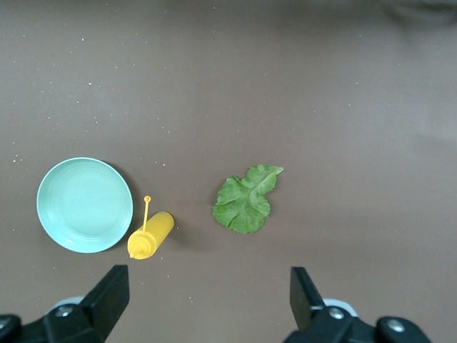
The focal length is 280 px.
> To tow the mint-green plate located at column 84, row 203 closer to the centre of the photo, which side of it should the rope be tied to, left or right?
Right.
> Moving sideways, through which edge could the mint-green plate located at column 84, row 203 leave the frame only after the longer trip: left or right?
Right.
